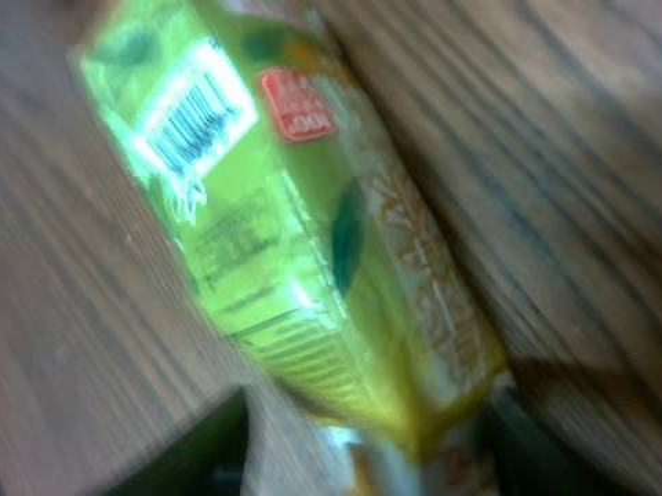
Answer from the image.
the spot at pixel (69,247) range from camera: 216 millimetres
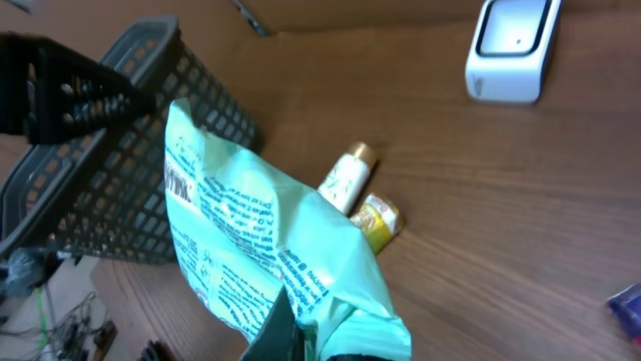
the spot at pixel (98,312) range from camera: 2116 millimetres
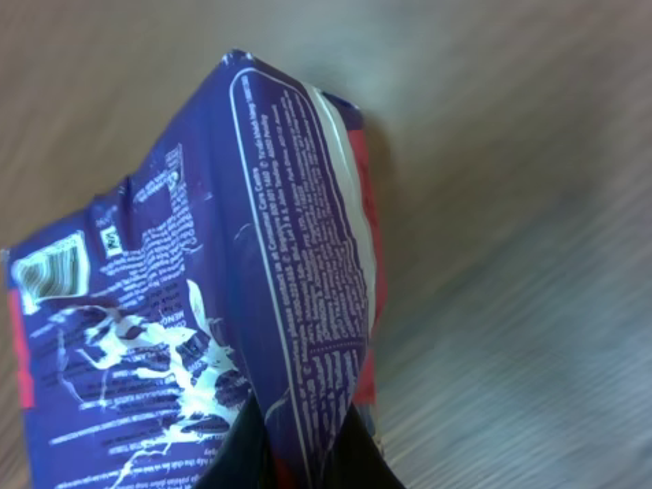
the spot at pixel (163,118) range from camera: 174 millimetres
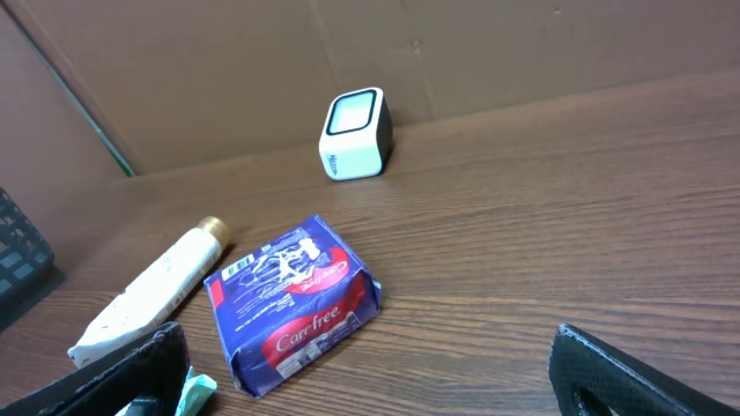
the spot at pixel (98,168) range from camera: 1023 millimetres
